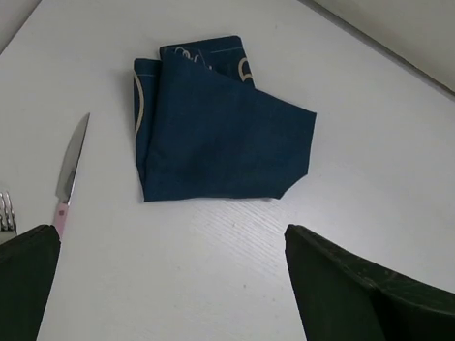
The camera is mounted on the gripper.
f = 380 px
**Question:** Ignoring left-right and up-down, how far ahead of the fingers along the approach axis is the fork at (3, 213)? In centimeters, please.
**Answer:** 18.1 cm ahead.

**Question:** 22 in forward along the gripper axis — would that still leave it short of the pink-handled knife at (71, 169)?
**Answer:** no

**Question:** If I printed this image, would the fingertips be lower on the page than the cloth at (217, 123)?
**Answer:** Yes.

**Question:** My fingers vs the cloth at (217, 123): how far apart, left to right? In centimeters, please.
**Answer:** Probably 4.7 cm right.

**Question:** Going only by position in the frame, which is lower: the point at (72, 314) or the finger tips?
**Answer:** In the frame, the point at (72, 314) appears lower than the finger tips.

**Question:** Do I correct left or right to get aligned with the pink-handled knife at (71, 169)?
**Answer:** For the pink-handled knife at (71, 169), it's left.

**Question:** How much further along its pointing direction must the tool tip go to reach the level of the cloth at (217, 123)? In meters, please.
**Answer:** Still 0.288 m.

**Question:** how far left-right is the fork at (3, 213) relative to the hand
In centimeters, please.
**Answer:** Best guess: 21.0 cm left.

